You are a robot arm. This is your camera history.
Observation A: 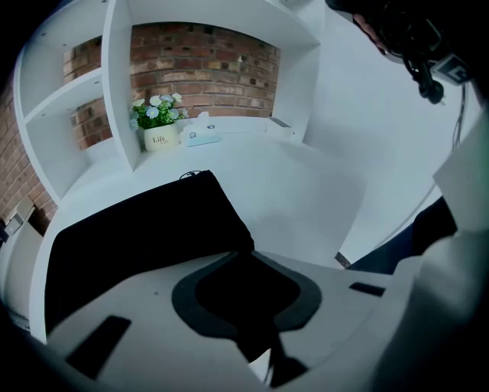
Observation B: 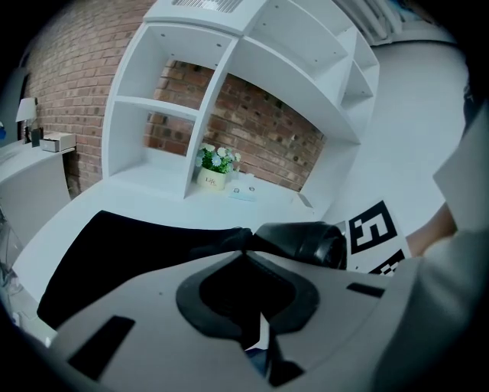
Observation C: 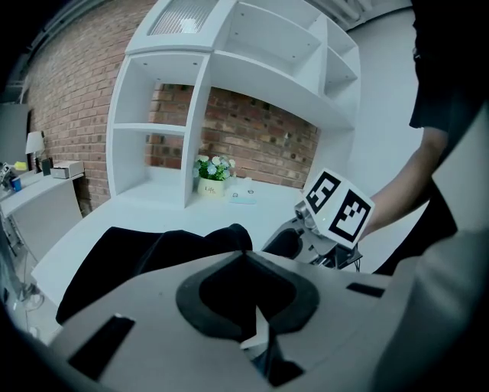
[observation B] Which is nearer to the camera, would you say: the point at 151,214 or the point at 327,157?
point at 151,214

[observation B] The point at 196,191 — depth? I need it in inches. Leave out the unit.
16

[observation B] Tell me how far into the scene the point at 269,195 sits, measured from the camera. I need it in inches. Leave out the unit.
26

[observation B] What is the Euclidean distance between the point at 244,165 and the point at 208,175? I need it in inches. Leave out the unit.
11

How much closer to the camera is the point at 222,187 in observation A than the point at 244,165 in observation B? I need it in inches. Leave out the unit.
18

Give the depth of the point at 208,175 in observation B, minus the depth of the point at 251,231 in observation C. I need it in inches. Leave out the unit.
4

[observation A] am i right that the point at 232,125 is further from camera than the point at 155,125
Yep.

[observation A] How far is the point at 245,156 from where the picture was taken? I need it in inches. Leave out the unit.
13

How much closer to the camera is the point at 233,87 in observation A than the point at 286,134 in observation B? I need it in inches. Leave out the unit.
6

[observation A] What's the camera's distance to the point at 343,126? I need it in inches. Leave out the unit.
14

